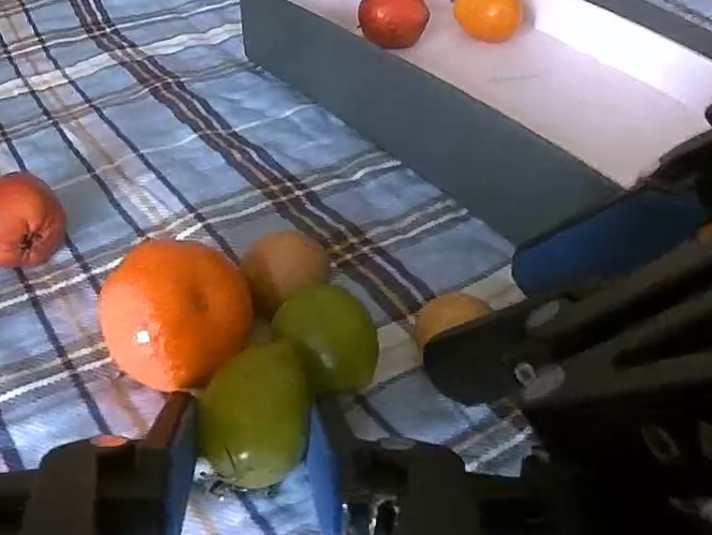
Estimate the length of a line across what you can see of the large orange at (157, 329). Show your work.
Real size ≈ 4.0 cm
Edge pixels: (118, 369), (229, 258)
Size in the image = √((229 - 118)² + (369 - 258)²) = 157 px
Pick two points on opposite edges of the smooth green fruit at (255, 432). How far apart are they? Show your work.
Real size ≈ 3.4 cm
Edge pixels: (255, 342), (255, 489)
Size in the image = 489 - 342 = 147 px
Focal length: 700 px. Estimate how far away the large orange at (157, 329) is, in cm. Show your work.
Depth = focal length · real size / size in the image = 700 · 4.0 / 157 = 17.8 cm
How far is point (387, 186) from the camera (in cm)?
25.0
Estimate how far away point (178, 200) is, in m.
0.243
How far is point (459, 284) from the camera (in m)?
0.209
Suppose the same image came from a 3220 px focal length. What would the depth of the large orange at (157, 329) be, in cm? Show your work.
Depth = focal length · real size / size in the image = 3220 · 4.0 / 157 = 82.0 cm
